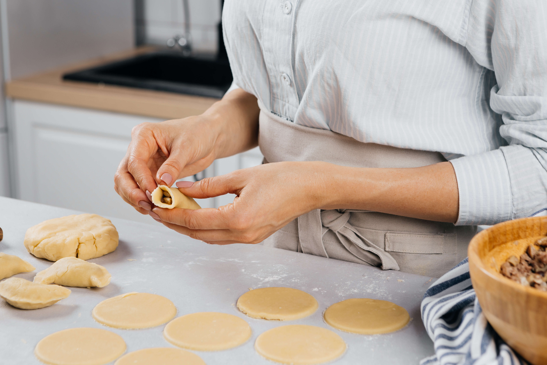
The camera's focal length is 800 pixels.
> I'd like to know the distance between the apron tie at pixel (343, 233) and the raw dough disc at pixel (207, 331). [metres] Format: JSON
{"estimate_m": 0.228}
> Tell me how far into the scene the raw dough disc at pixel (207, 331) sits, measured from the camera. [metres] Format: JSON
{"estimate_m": 0.772}
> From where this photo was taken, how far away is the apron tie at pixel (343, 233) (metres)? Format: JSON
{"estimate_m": 0.925}
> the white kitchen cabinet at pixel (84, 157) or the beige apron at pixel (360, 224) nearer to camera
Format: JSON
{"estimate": "beige apron"}
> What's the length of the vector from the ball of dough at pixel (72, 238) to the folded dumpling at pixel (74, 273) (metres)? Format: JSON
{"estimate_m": 0.078}
